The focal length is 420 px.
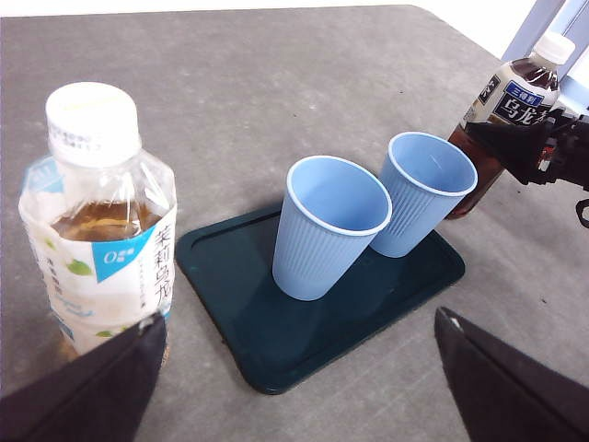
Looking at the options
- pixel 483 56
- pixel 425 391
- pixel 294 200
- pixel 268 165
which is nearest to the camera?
pixel 294 200

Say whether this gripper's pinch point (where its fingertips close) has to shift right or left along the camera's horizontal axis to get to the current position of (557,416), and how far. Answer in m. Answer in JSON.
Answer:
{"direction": "right", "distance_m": 0.042}

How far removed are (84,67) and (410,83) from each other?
508 millimetres

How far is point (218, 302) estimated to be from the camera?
0.349 meters

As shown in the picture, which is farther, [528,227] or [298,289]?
[528,227]

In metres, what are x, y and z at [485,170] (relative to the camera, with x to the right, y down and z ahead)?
(0.195, -0.054, 0.444)

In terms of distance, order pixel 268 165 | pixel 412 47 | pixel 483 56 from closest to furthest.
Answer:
pixel 268 165
pixel 412 47
pixel 483 56

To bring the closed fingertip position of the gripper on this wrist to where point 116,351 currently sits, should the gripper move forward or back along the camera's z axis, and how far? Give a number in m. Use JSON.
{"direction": "back", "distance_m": 0.026}

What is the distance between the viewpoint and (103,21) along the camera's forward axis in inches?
23.91

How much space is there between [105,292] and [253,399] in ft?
0.537

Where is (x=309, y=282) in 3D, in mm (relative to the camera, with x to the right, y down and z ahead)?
(7, 50, 344)

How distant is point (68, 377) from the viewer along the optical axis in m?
0.086

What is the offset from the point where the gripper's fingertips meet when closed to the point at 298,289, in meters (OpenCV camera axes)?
(-0.003, 0.029, 0.234)

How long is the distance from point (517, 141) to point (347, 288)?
208mm

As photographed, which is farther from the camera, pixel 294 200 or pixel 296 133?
pixel 296 133

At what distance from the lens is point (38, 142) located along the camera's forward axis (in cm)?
42.5

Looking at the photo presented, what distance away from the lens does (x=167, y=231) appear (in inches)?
7.58

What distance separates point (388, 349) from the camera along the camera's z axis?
14.44 inches

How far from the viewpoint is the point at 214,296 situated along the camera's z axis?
352 millimetres

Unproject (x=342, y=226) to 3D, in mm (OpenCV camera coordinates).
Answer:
(37, 4, 373)

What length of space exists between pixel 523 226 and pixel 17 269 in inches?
21.62

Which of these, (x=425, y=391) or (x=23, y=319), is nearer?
(x=23, y=319)

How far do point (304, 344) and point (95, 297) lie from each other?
0.630 feet

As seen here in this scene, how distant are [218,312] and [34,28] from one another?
0.486m

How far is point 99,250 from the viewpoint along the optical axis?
170mm

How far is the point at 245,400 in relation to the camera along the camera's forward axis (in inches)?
12.14

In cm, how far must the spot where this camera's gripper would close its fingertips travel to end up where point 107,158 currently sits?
9.7
